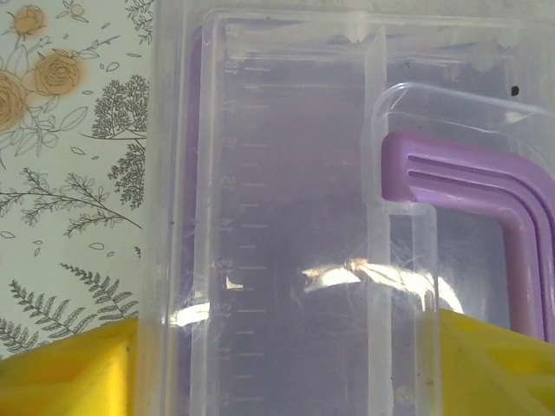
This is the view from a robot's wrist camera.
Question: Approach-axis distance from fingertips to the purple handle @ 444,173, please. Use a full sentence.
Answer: For the fingertips to be even with the purple handle @ 444,173, the arm must advance 9.9 centimetres.

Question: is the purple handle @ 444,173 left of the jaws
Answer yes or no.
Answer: no

